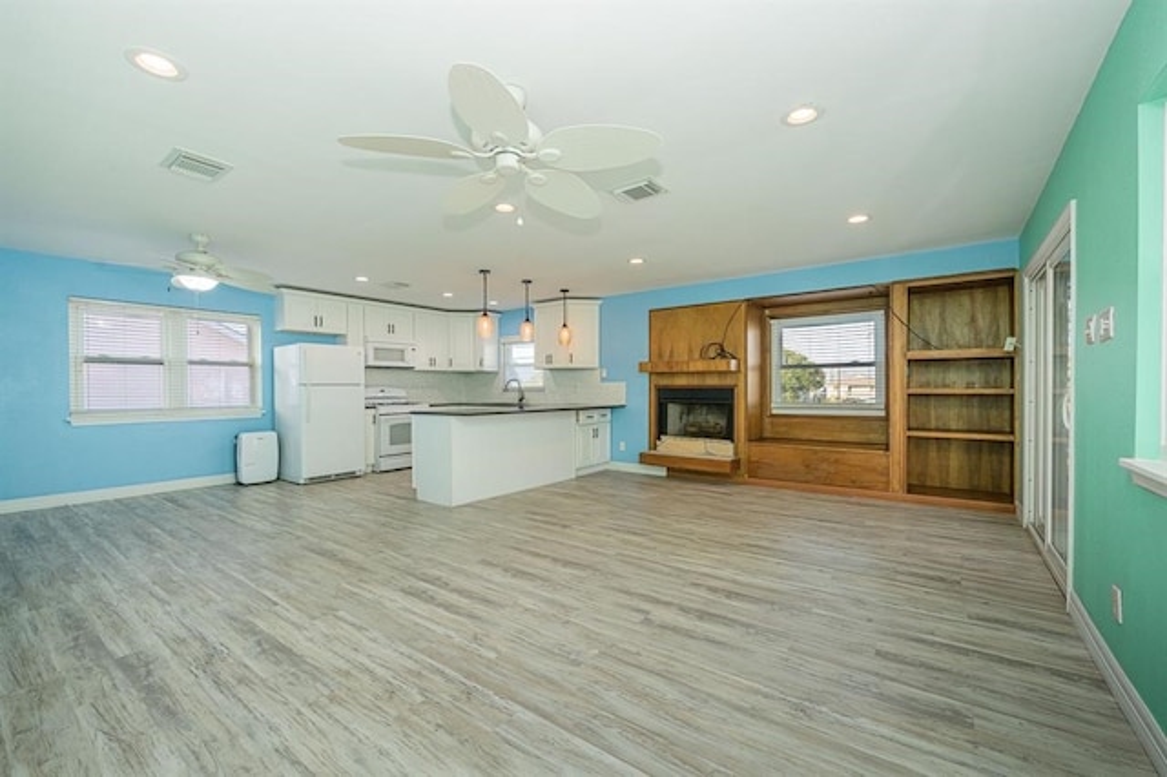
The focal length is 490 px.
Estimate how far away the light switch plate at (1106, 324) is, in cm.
200.6
